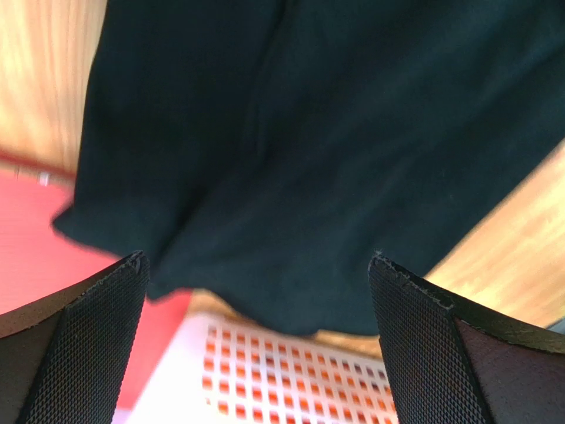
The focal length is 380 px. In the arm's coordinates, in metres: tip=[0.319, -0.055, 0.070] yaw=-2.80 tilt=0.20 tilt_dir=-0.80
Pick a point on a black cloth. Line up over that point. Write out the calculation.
Black cloth: pixel (301, 132)
Going straight down, the gripper lands at: (268, 179)
Gap right in the picture ≈ 0.015 m
Gap up in the picture ≈ 0.025 m
Picture right, in the arm's axes = (cos(yaw), sin(yaw)) = (cos(-2.80), sin(-2.80)) = (-0.942, -0.335)
Picture up, in the arm's axes = (-sin(yaw), cos(yaw)) = (0.335, -0.942)
Move = gap right * picture right + gap up * picture up = 0.015 * (-0.942, -0.335) + 0.025 * (0.335, -0.942) = (-0.006, -0.029) m
Goal = tip + move = (0.319, -0.055) + (-0.006, -0.029) = (0.313, -0.084) m
Distance to move = sqrt((-0.006)^2 + (-0.029)^2) = 0.030 m
Lined up to begin with (within 0.02 m)? 0.030 >= 0.02, so no
